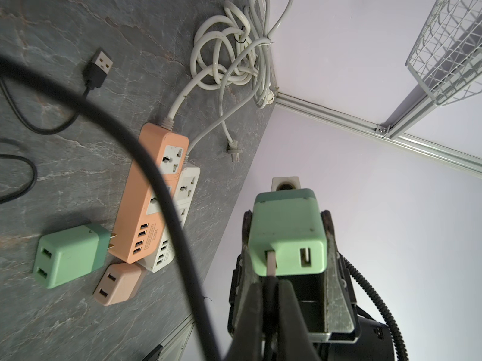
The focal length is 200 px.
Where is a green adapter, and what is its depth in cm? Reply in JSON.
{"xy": [71, 251], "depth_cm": 17.9}
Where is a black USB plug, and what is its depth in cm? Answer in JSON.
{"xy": [99, 65], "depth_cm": 16.7}
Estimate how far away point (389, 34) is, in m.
0.385
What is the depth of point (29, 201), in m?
0.160
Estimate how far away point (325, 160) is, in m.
0.711
